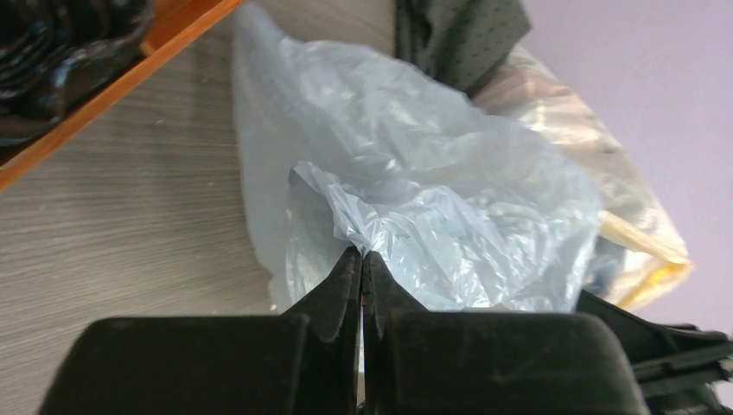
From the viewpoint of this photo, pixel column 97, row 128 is 203 millimeters away.
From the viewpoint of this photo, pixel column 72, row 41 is 156 millimeters away.
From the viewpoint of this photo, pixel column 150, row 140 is 227 millimeters away.
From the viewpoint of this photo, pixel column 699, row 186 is 590 millimeters away.
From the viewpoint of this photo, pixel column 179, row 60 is 234 millimeters away.
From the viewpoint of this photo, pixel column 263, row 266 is 321 millimeters away.
